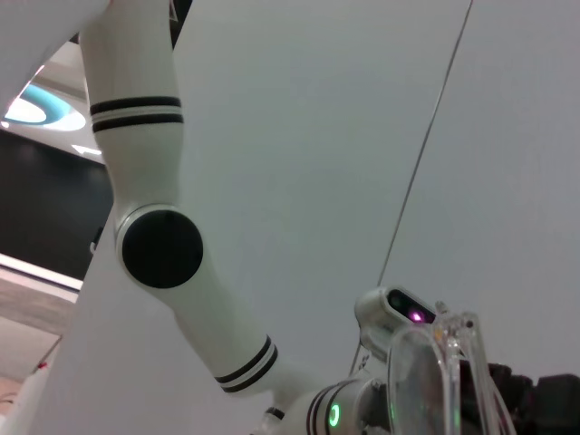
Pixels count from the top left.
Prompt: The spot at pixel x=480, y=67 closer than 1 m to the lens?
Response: Yes.

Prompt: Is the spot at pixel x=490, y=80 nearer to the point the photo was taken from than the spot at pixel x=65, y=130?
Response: Yes.

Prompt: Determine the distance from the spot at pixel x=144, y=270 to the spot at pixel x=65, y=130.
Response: 3.30 m.

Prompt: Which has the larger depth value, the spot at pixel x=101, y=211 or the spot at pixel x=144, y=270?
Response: The spot at pixel x=101, y=211.

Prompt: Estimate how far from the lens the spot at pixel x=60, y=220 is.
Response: 3.62 m.

